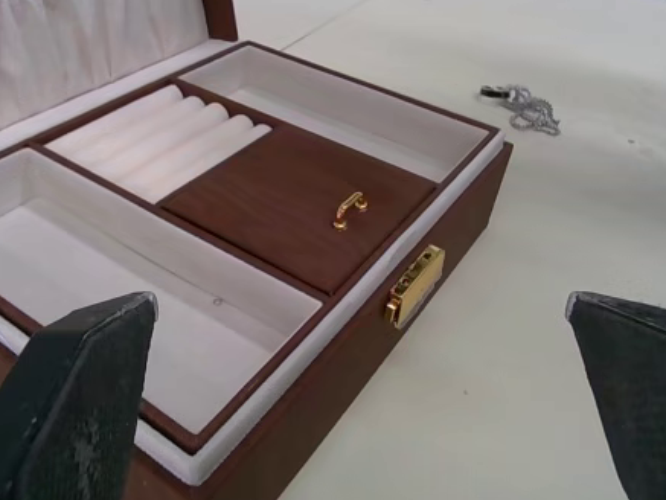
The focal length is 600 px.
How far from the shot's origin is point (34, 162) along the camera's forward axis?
0.24 metres

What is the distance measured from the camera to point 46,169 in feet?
0.80

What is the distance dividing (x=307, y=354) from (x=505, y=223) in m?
0.19

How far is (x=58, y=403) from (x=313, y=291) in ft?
0.44

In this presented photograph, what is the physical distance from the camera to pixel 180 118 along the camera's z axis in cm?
28.0

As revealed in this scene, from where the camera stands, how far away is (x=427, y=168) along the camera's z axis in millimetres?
310

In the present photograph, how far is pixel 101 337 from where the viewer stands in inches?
3.00

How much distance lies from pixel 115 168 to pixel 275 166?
0.07 m

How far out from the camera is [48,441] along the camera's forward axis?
0.06m

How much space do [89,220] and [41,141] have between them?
0.04 metres

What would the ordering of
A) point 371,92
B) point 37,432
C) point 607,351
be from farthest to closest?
point 371,92 → point 607,351 → point 37,432

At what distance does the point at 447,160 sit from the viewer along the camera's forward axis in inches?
12.06

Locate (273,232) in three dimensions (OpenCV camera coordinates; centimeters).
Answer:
(-2.2, -0.6, 22.1)

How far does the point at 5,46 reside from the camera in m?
0.25

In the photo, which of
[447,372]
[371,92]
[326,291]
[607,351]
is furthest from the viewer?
[371,92]

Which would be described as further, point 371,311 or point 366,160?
point 366,160

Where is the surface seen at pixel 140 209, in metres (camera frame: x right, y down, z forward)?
(-0.073, -0.015, 0.224)

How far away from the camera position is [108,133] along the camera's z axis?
26.1 cm

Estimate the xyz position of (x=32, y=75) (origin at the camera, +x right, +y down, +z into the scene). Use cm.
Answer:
(-13.7, -7.9, 26.7)

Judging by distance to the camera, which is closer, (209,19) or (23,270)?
(23,270)

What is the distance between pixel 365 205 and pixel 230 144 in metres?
0.07

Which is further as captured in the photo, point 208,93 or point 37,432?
point 208,93

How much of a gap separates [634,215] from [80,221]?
0.29m
